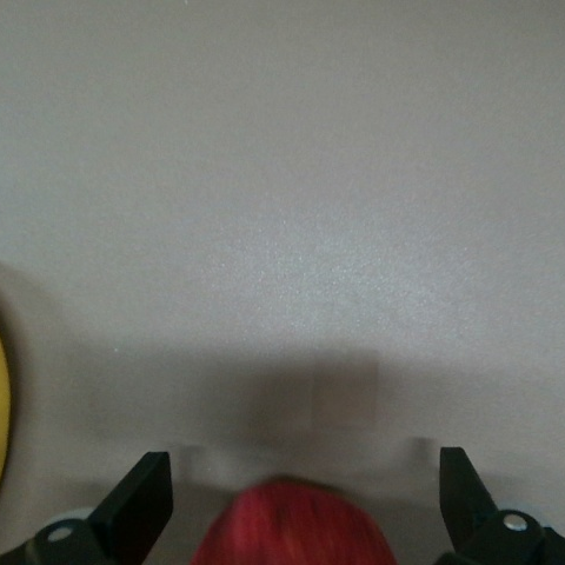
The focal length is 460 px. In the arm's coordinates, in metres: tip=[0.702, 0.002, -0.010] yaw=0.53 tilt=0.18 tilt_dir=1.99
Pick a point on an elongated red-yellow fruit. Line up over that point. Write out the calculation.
Elongated red-yellow fruit: at (281, 523)
Going straight down, the gripper lands at: (308, 459)
Offset right in the image: about -0.006 m
Offset up in the image: about -0.008 m
Image right, in the arm's axes = (cos(yaw), sin(yaw)) = (cos(0.53), sin(0.53)) = (0.863, 0.506)
Image up, in the arm's axes = (-sin(yaw), cos(yaw)) = (-0.506, 0.863)
Move = offset right * image right + offset up * image up = -0.006 * (0.863, 0.506) + (-0.008) * (-0.506, 0.863) = (-0.001, -0.010) m
New position = tip + move = (0.702, 0.002) + (-0.001, -0.010) = (0.701, -0.008) m
Length of the move = sqrt((-0.001)^2 + (-0.010)^2) = 0.010 m
Lined up already (within 0.02 m)? 0.010 < 0.02, so yes
